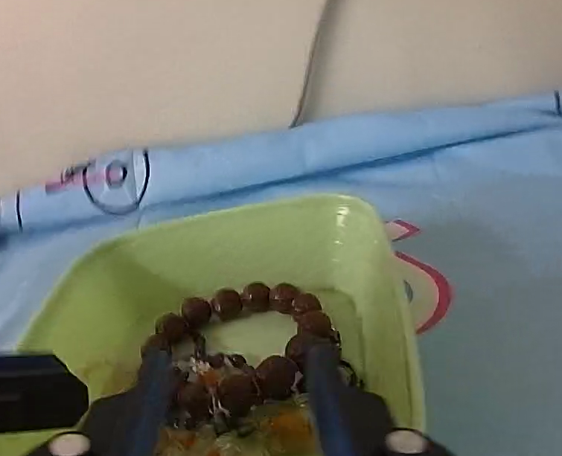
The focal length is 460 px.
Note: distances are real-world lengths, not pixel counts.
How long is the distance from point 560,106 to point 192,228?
306 millimetres

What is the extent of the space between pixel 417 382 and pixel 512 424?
7.0 centimetres

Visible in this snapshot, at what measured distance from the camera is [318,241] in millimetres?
237

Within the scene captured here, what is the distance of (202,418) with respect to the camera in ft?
0.584

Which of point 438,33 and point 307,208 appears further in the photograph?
point 438,33

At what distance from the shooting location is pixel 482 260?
23.7 centimetres

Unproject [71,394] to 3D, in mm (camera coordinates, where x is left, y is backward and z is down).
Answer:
(62, -120, 50)

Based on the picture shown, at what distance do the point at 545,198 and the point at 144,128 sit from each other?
1.103 feet

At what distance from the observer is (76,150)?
1.366 ft

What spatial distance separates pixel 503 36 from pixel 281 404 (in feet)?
1.107

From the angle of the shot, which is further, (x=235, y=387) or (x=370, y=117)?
(x=370, y=117)

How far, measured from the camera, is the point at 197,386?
0.597ft

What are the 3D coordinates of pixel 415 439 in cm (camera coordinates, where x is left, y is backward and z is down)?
(-2.6, -7.8, 3.9)

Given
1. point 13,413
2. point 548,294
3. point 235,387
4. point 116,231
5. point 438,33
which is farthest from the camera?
point 116,231

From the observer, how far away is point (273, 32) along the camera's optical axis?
1.145 feet

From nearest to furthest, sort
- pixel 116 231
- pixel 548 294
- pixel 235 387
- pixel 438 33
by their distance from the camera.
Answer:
pixel 235 387, pixel 548 294, pixel 438 33, pixel 116 231

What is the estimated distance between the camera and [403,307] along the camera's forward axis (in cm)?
14.9

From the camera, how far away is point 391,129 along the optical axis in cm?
34.6

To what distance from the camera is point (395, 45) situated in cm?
34.7

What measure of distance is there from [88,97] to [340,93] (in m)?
0.227

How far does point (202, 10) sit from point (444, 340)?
30.4 cm

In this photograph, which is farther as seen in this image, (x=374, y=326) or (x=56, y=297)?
(x=56, y=297)

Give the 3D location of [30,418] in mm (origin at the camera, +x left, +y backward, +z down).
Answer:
(71, -110, 55)
